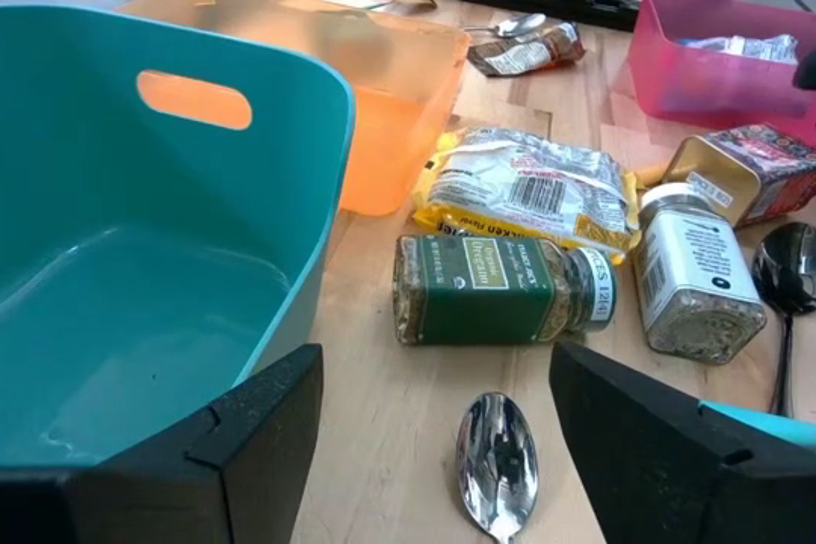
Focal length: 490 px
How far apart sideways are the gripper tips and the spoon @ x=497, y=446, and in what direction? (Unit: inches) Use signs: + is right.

+1.3

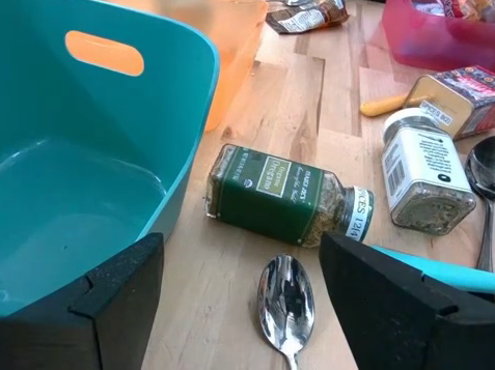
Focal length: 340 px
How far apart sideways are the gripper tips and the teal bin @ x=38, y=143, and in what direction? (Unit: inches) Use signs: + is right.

-6.2

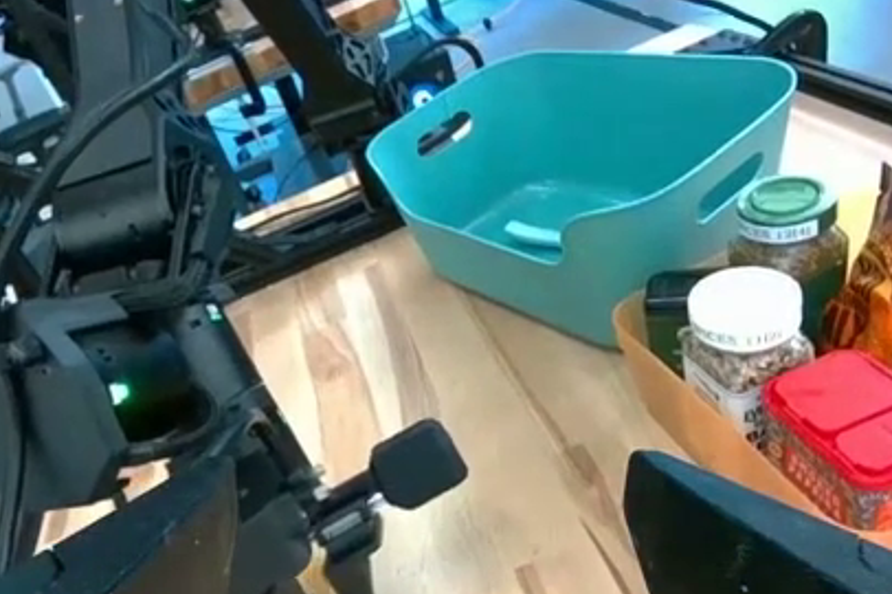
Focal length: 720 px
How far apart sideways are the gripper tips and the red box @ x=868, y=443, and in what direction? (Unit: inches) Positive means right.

+6.8

